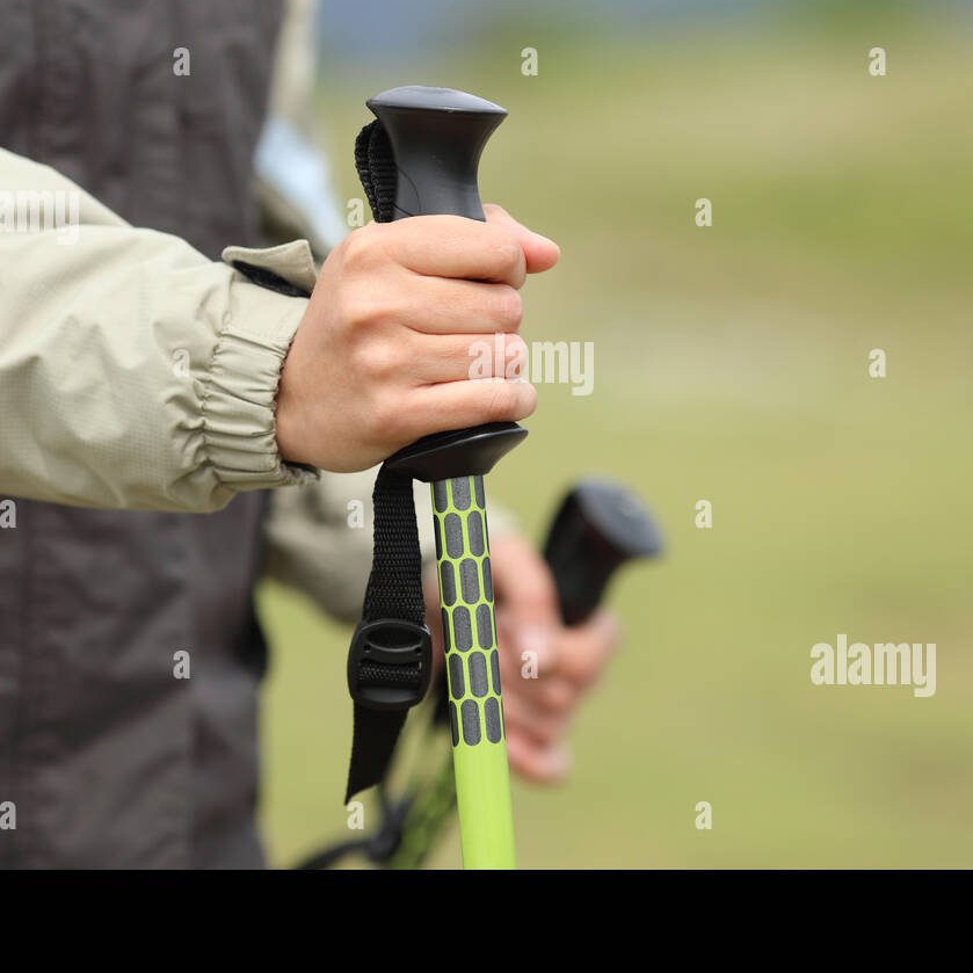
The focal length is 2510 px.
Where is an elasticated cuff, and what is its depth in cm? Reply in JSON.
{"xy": [255, 375], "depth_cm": 83.3}
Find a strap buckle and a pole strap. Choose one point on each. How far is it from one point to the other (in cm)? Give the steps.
Strap buckle: pixel (390, 665), depth ≈ 87.3 cm
Pole strap: pixel (393, 572), depth ≈ 87.1 cm
Gap across the image ≈ 3.2 cm
Depth gap = 87.3 - 87.1 = 0.2 cm
Distance = √(gap across the image² + depth gap²) = √(3.2² + 0.2²) = 3.2 cm
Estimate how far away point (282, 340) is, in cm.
83.7
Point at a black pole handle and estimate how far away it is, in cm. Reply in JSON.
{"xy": [440, 187], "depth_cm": 85.0}
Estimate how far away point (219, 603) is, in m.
1.13
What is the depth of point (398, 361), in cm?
81.4
